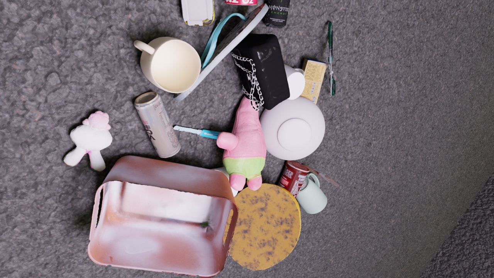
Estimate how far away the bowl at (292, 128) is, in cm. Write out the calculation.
Opposite edges: (260, 123), (325, 123)
Actual size parallel to the image plane ≈ 16.7 cm
Size in the image = 325 - 260 = 65 px
Focal length ≈ 350 px
Depth = focal length * actual size / size in the image = 350 * 16.7 / 65 = 89.9 cm
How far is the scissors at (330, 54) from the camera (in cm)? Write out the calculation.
Opposite edges: (328, 21), (333, 95)
Actual size parallel to the image plane ≈ 20.4 cm
Size in the image = sqrt((333 - 328)^2 + (95 - 21)^2) = 74 px
Depth = focal length * actual size / size in the image = 350 * 20.4 / 74 = 96.5 cm
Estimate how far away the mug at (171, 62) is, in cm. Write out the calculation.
Opposite edges: (140, 64), (201, 64)
Actual size parallel to the image plane ≈ 11.4 cm
Size in the image = 201 - 140 = 61 px
Depth = focal length * actual size / size in the image = 350 * 11.4 / 61 = 65.4 cm
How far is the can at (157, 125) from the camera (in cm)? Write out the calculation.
Opposite edges: (143, 93), (172, 156)
Actual size parallel to the image plane ≈ 14.5 cm
Size in the image = sqrt((172 - 143)^2 + (156 - 93)^2) = 69 px
Depth = focal length * actual size / size in the image = 350 * 14.5 / 69 = 73.6 cm
